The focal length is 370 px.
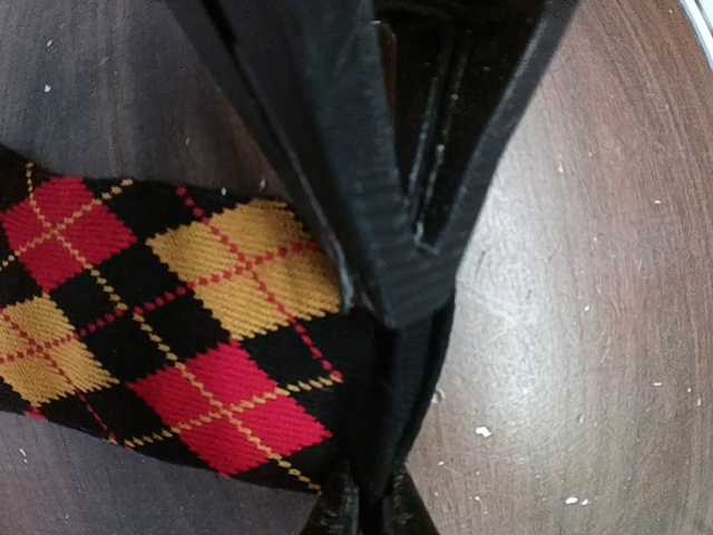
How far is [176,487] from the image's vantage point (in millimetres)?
93

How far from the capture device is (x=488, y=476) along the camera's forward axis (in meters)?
0.099

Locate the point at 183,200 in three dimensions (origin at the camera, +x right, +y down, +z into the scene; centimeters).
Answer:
(-4.7, -2.0, 8.7)

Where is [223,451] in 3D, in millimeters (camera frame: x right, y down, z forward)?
(-38, 46, 89)

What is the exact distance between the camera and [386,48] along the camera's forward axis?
0.093 metres

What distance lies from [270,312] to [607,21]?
0.519 ft

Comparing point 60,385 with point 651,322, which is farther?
point 651,322

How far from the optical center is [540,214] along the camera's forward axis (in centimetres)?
9.9

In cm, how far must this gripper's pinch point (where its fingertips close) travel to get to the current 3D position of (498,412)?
4.0

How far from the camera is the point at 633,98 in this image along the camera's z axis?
3.98 inches

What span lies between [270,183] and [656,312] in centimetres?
13.1

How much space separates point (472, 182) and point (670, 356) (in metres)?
0.111

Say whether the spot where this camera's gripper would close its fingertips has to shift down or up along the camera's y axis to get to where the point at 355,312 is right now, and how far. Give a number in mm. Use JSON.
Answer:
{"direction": "up", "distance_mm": 45}

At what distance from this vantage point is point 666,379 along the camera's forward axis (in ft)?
0.341

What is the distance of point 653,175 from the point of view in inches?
4.02

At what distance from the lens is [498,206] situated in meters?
0.098

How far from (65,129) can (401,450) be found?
0.459 ft

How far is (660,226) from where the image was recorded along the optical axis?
0.336 feet

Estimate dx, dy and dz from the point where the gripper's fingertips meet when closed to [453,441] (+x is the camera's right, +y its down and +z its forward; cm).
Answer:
(2.4, -0.7, 0.5)

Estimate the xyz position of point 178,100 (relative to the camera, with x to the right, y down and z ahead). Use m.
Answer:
(-0.054, -0.051, 0.090)

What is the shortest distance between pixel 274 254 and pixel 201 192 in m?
0.026

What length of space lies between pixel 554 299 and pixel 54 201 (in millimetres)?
150

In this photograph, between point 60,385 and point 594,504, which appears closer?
point 60,385

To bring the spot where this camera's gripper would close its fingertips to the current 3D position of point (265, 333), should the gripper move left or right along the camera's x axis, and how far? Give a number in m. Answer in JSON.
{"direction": "left", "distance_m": 0.025}
